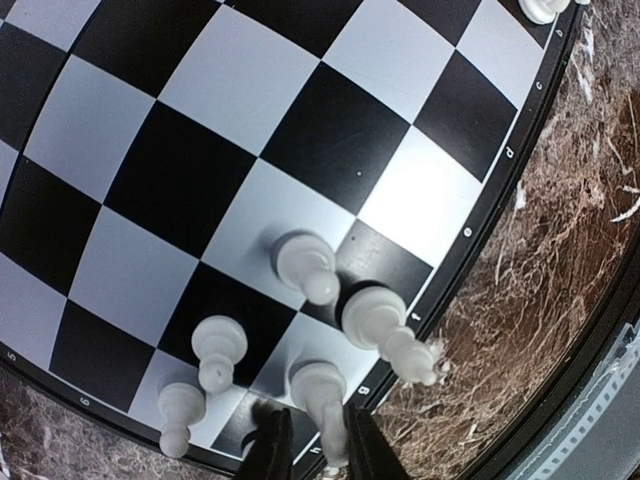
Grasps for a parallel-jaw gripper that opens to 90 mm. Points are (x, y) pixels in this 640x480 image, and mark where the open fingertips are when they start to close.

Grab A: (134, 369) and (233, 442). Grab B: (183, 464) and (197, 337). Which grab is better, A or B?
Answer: A

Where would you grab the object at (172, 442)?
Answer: [[104, 382], [259, 426]]

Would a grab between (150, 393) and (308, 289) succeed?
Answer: No

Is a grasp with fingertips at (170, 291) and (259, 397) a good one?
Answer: Yes

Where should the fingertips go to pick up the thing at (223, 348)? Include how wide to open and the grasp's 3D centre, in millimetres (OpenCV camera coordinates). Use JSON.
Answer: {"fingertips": [[159, 333], [282, 348]], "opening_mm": 35, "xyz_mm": [-25, 28, 90]}

